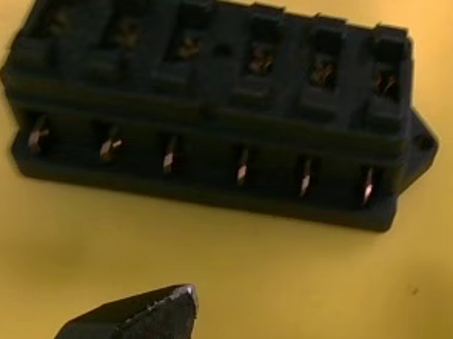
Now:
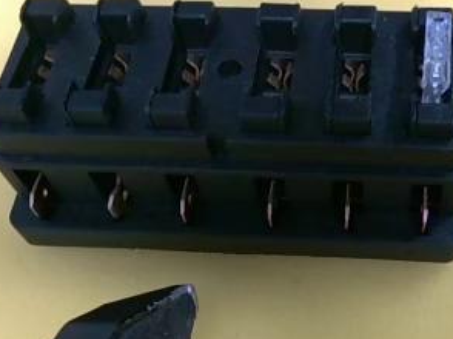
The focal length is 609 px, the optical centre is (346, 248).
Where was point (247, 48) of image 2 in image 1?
[238, 36]
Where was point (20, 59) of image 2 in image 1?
[40, 14]
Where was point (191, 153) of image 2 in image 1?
[185, 115]
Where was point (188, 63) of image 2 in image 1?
[185, 41]
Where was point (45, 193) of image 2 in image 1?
[46, 132]
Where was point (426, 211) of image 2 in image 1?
[368, 188]
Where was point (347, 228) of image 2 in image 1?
[303, 195]
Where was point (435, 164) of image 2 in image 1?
[381, 150]
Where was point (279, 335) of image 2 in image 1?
[237, 276]
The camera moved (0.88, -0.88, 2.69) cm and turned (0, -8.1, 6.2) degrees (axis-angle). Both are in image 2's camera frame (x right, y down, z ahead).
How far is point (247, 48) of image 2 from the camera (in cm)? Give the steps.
In image 1: (238, 36)
Lens distortion: small
With the camera's turn undone = (238, 36) rotated by (0, 8.1, -6.2) degrees = (303, 48)
Disparity in x = 303 - 247 = 56 px
Pixels from centre = 303 - 346 = -43 px
Depth = (focal length · move right - pixels from centre · move ahead) / disparity = (609 · 0.88 - (-43) · 2.69) / 56 = (535.92 - (-115.67)) / 56 = 651.59 / 56 = 11.6 cm
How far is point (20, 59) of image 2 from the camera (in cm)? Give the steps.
In image 1: (40, 14)
Lens distortion: small
With the camera's turn undone = (40, 14) rotated by (0, 8.1, -6.2) degrees = (120, 56)
Disparity in x = 120 - 20 = 100 px
Pixels from centre = 120 - 346 = -226 px
Depth = (focal length · move right - pixels from centre · move ahead) / disparity = (609 · 0.88 - (-226) · 2.69) / 100 = (535.92 - (-607.94)) / 100 = 1143.86 / 100 = 11.4 cm
